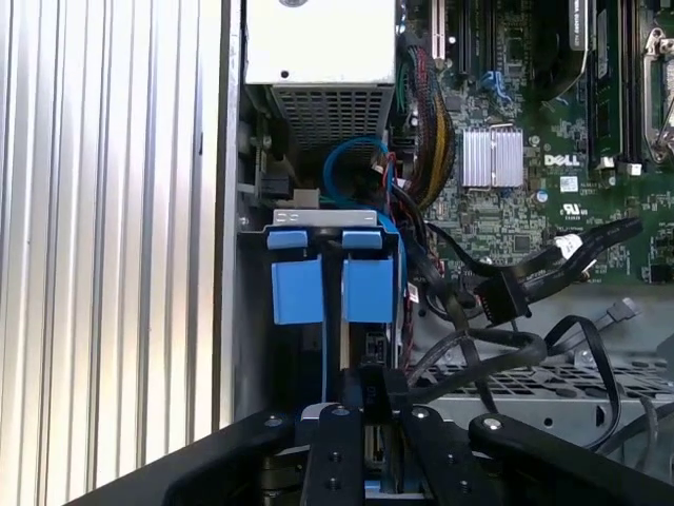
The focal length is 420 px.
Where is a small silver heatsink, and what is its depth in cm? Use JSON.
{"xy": [492, 150], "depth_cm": 30.2}
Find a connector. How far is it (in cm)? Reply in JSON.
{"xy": [501, 295], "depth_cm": 12.8}
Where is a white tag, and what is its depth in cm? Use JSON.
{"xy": [567, 181], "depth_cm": 30.7}
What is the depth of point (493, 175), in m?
0.301
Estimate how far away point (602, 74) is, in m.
0.293
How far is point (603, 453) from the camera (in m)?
0.211
